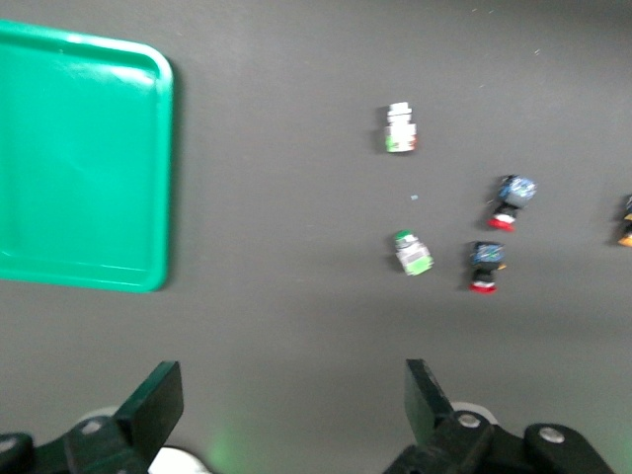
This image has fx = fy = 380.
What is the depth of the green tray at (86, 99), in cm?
50.4
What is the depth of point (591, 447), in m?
0.09
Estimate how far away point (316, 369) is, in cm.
63.1
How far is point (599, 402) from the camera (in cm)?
67.6
